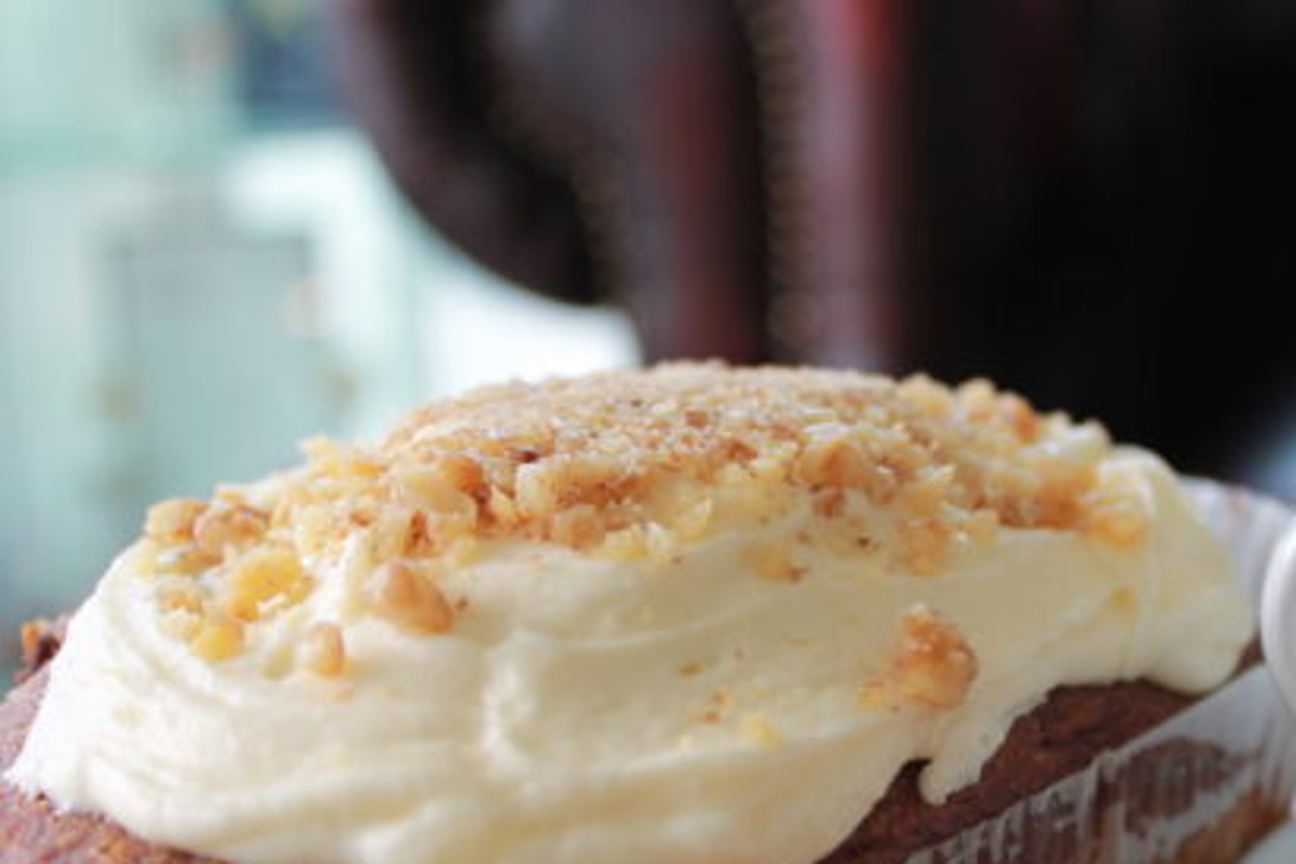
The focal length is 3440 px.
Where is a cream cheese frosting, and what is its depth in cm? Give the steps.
Position in the image: (622, 632)
Edge pixels: (36, 726), (1218, 547)
Apparent size = √((1218 − 36)² + (726 − 547)²) = 1195 px
True size ≈ 10.1 cm
Depth = focal length × true size / apparent size = 3440 × 10.1 / 1195 = 29.1 cm
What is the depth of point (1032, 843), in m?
0.303
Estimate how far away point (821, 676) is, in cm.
28.8
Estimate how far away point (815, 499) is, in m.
0.303
